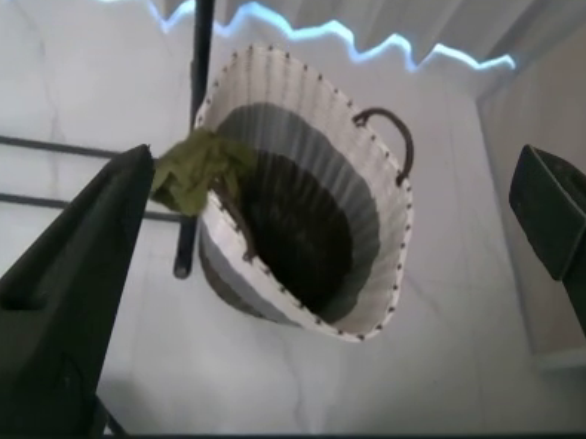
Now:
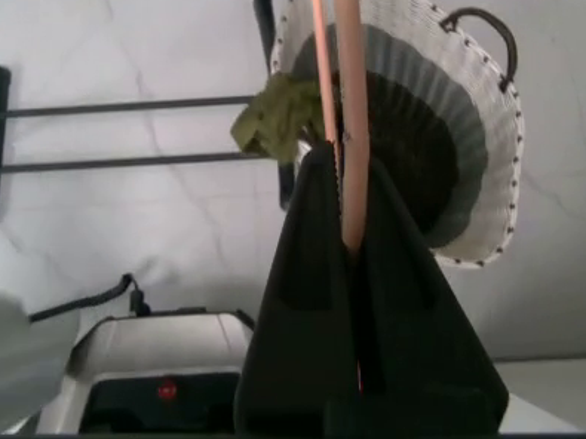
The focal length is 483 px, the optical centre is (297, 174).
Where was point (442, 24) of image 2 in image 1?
[355, 119]
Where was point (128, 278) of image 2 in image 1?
out of view
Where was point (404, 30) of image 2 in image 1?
[321, 121]
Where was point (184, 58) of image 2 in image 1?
[107, 111]
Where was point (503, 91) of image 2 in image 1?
[399, 185]
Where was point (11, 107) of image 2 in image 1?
out of view
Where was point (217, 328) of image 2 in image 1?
hidden
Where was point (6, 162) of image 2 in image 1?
out of view
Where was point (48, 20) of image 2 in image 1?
out of view
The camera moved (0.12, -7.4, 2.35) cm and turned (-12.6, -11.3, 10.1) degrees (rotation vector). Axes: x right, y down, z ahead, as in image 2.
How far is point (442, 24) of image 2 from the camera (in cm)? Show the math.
In image 1: (355, 119)
Lens distortion: small
Without the rotation = (355, 119) rotated by (12.6, 11.3, -10.1) degrees = (439, -18)
Shift in y = -18 - 24 = -42 px
Pixels from centre = -18 - 174 = -192 px
Depth = (focal length × move down - pixels from centre × move ahead) / shift = (483 × (-7.4) - (-192) × 2.35) / (-42) = (-3574.2 - (-451.2)) / (-42) = -3123 / (-42) = 74.4 cm
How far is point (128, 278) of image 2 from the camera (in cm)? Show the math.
In image 1: out of view, so can't triangulate
Depth ≈ 111.1 cm
